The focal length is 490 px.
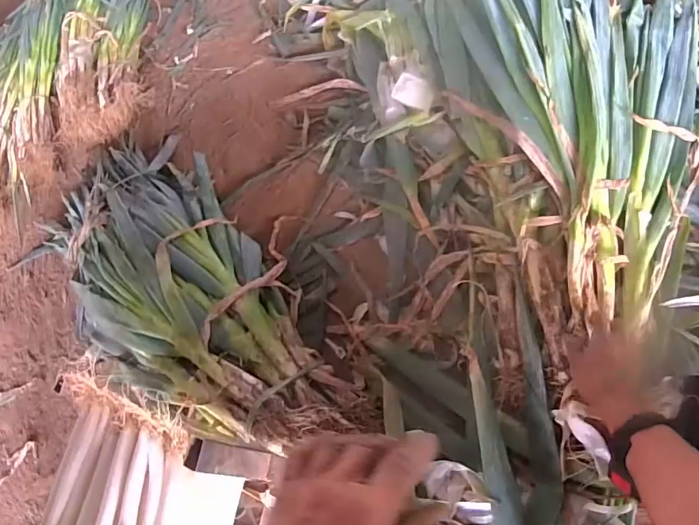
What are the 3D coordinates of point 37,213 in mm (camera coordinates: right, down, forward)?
(-1007, -144, 1317)

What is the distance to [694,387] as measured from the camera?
0.591 metres

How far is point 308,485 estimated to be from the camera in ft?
0.844

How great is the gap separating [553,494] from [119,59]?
1.536 m

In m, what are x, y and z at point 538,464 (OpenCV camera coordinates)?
(0.266, 0.299, 0.630)

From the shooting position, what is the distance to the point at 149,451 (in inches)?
20.63

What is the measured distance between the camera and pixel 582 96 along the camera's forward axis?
0.693m

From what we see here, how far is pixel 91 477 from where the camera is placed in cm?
53.3

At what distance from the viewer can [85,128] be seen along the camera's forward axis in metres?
1.254

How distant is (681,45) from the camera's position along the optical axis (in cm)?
74.0

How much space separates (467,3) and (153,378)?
889 mm

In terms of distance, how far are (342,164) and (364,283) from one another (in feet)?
0.834

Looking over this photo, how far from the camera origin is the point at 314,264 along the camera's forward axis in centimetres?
90.8

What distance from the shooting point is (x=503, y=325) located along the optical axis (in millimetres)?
725

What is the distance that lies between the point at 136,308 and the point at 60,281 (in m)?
0.594

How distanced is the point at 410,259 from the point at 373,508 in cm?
62.9

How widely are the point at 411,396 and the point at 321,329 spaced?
0.198 metres

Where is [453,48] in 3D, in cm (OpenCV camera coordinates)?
(18.4, -40.3, 83.8)
